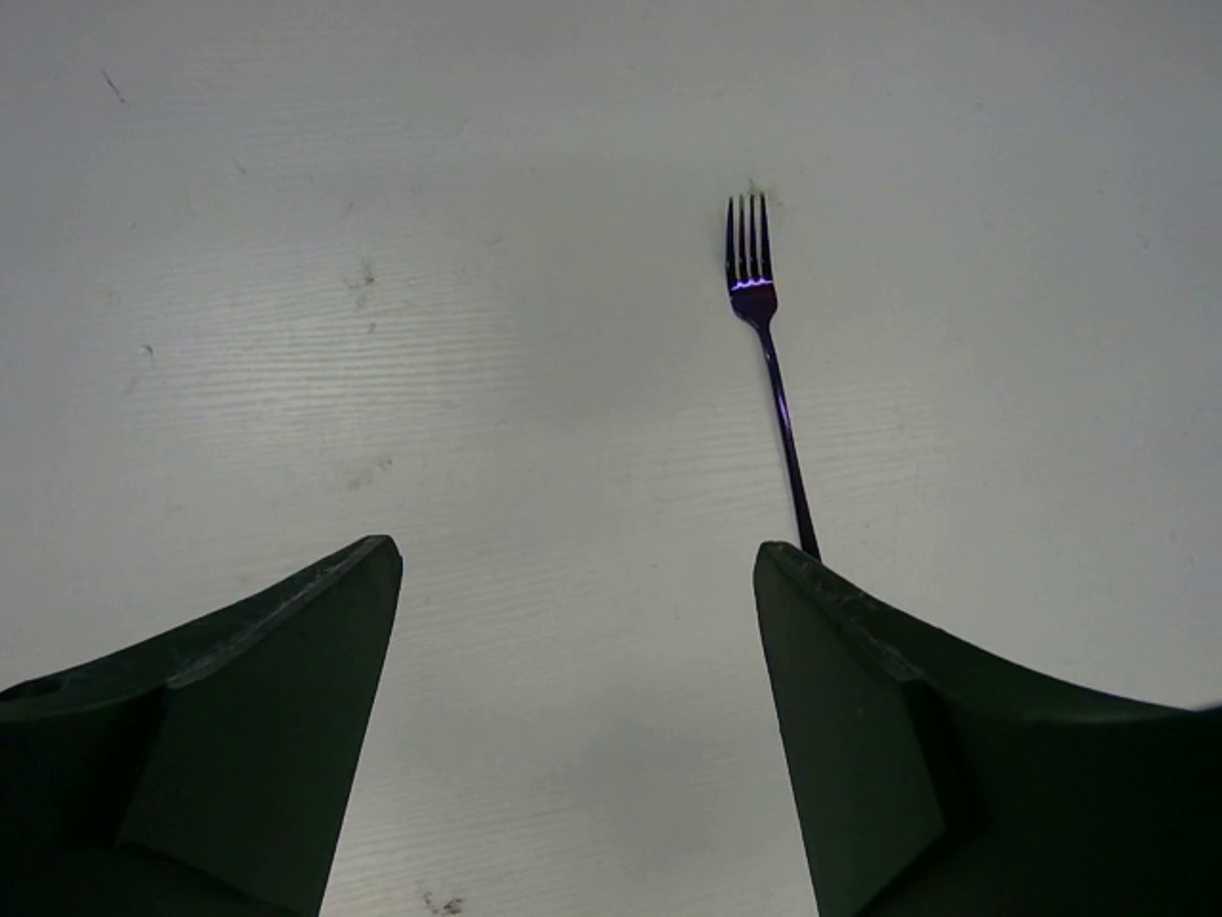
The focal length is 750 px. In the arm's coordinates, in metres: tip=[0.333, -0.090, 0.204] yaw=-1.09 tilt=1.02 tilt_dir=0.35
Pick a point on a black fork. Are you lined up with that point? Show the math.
Black fork: at (749, 258)
Spot straight below the gripper: (503, 561)
Gap right in the picture ≈ 0.113 m
Gap up in the picture ≈ 0.145 m
Picture right, in the arm's axes = (cos(yaw), sin(yaw)) = (cos(-1.09), sin(-1.09)) = (0.462, -0.887)
Picture up, in the arm's axes = (-sin(yaw), cos(yaw)) = (0.887, 0.462)
Move = gap right * picture right + gap up * picture up = 0.113 * (0.462, -0.887) + 0.145 * (0.887, 0.462) = (0.181, -0.033) m
Goal = tip + move = (0.333, -0.090) + (0.181, -0.033) = (0.514, -0.123) m
Distance to move = sqrt(0.181^2 + (-0.033)^2) = 0.184 m
Lined up (within 0.02 m)? 0.184 >= 0.02, so no
